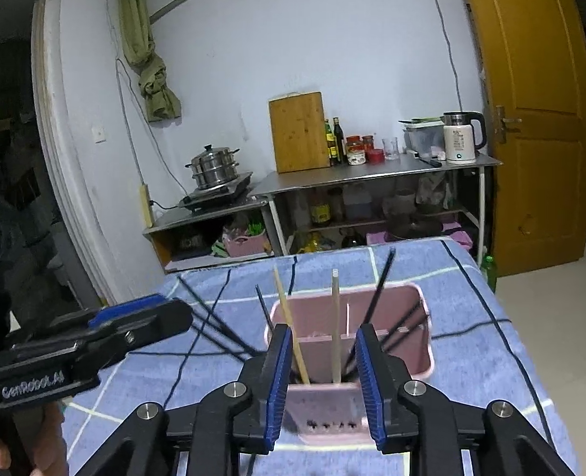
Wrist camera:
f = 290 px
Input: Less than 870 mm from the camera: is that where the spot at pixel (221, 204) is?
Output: Nope
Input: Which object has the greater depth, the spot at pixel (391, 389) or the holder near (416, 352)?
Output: holder near (416, 352)
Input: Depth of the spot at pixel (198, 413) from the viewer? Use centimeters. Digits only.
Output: 6.6
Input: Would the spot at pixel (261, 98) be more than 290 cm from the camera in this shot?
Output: Nope
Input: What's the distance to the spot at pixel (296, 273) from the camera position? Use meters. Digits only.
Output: 0.608
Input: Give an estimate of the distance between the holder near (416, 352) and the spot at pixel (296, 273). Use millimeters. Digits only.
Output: 385
